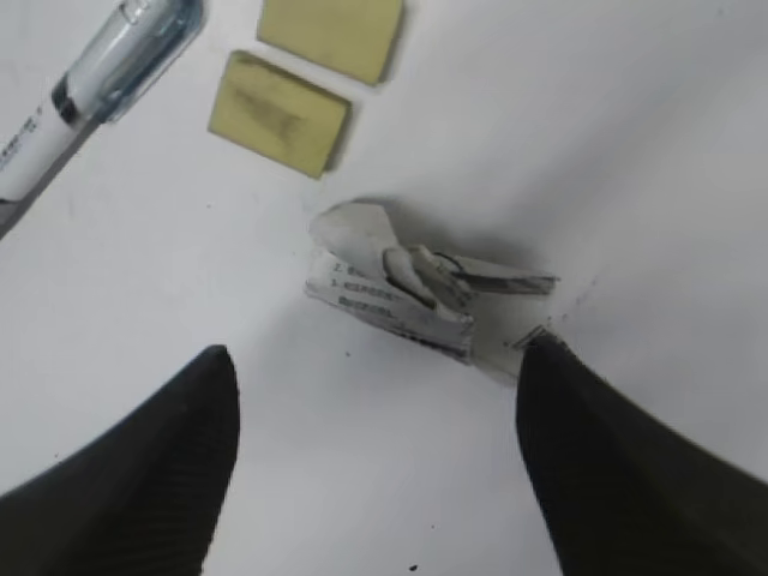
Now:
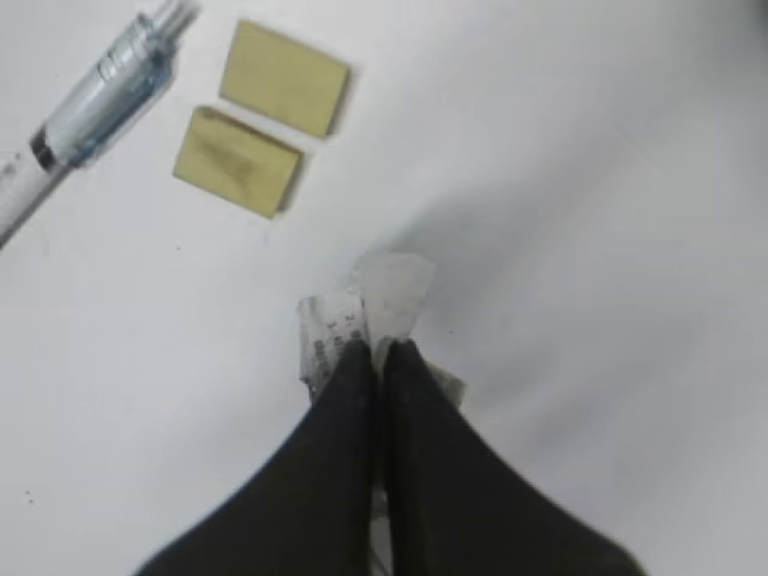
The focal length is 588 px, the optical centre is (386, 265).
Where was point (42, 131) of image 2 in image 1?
[64, 81]
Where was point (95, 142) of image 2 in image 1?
[121, 93]
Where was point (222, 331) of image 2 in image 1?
[263, 300]
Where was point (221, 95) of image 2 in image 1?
[259, 38]
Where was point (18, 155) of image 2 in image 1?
[39, 108]
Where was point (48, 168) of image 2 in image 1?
[72, 123]
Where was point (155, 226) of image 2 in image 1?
[189, 186]
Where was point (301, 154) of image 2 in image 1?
[350, 104]
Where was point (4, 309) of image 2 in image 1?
[34, 274]
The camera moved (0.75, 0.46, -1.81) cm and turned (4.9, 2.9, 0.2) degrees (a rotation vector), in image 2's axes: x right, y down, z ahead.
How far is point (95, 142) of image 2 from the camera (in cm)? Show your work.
Same point in image 1: (121, 93)
Lens distortion: small
With the camera's turn undone = (121, 93) rotated by (-4.9, -2.9, -0.2) degrees = (90, 144)
Parallax in x = 90 - 95 = -5 px, too small to triangulate
Estimated depth: about 17.5 cm
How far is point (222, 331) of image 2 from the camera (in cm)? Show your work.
Same point in image 1: (263, 300)
Lens distortion: small
With the camera's turn undone = (263, 300) rotated by (-4.9, -2.9, -0.2) degrees = (231, 352)
Parallax in y = 352 - 331 = 21 px
Pixels from centre = 352 - 265 = 87 px
Depth = (focal length * move down - pixels from centre * move ahead) / parallax = (588 * 0.46 - 87 * (-1.81)) / 21 = (270.48 - (-157.47)) / 21 = 427.95 / 21 = 20.4 cm
